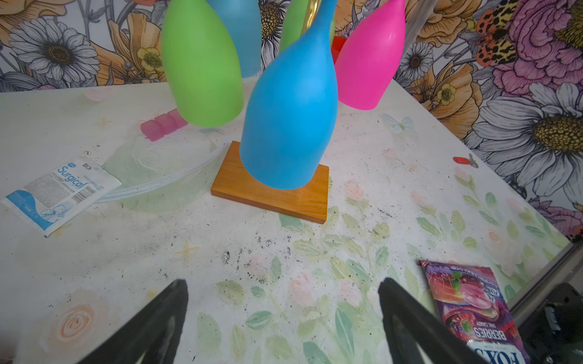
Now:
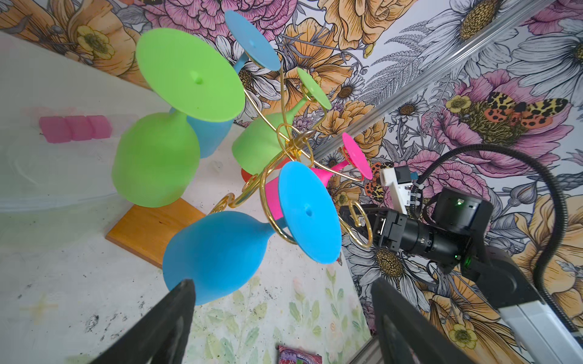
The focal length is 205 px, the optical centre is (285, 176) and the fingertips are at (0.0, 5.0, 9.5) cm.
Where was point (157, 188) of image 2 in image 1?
[213, 90]
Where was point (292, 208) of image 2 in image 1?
out of view
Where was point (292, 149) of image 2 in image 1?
out of view
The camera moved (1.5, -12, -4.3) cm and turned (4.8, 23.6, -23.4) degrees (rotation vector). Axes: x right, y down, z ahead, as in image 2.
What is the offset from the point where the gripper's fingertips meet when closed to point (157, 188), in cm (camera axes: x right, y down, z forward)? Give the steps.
In image 1: (213, 90)
Lens distortion: small
With the camera's turn undone = (213, 90) rotated by (-4.8, -23.6, 23.4) degrees = (154, 49)
Disparity in y = 49 − 188 = -139 px
Pixels from centre = 49 − 176 = -127 px
Depth = (focal length × move down − pixels from centre × move ahead) / disparity = (205 × (-12) − (-127) × (-4.3)) / (-139) = (-2460 − 546.1) / (-139) = -3006.1 / (-139) = 21.6 cm
Right of the camera = (x − centre x) × depth / focal length = (157 − 285) × 21.6 / 205 = -13.5 cm
Down from the camera = (y − centre y) × depth / focal length = (188 − 176) × 21.6 / 205 = 1.3 cm
Offset = (right, down, depth) − fingertips = (-13.5, 1.3, 21.6) − (0.0, 5.0, 9.5) = (-13.5, -3.7, 12.1) cm
Would the fingertips close on that exact spot? no
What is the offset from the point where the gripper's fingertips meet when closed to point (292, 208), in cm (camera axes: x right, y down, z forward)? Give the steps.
In image 1: out of view, so can't triangulate
Estimated depth ≈ 13.9 cm
Right of the camera = (x − centre x) × depth / focal length = (292 − 285) × 13.9 / 205 = 0.5 cm
Down from the camera = (y − centre y) × depth / focal length = (208 − 176) × 13.9 / 205 = 2.2 cm
Offset = (right, down, depth) − fingertips = (0.5, 2.2, 13.9) − (0.0, 5.0, 9.5) = (0.5, -2.8, 4.4) cm
Would the fingertips close on that exact spot? no
